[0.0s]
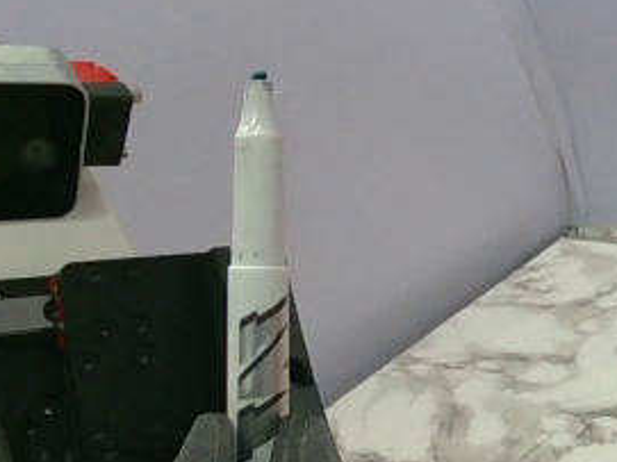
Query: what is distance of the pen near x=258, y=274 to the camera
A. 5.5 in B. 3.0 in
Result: A
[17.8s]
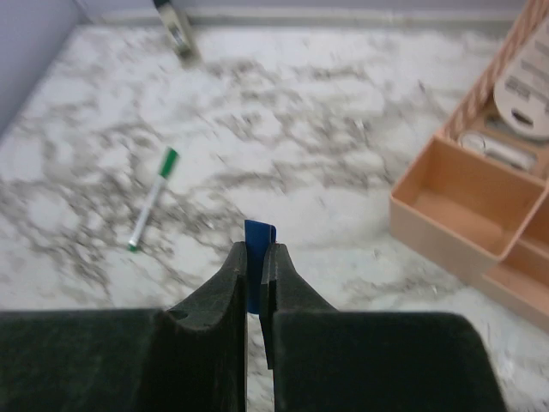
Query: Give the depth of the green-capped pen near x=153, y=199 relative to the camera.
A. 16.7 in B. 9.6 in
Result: A
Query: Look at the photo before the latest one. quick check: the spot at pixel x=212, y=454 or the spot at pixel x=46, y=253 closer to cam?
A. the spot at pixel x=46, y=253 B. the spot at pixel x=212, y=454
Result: B
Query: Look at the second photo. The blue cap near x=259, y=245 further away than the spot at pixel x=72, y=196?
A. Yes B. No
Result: B
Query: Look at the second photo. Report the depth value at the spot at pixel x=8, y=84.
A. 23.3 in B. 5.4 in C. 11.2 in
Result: A
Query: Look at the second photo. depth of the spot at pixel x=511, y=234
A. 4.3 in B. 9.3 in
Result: B
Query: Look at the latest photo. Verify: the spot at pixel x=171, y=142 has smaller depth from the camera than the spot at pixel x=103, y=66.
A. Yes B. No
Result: A
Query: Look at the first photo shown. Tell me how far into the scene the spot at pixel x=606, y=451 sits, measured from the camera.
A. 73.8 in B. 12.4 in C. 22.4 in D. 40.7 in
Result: C
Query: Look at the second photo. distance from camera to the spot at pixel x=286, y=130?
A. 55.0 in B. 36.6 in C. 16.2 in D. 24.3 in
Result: C
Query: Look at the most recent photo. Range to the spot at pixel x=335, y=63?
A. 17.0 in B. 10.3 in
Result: A
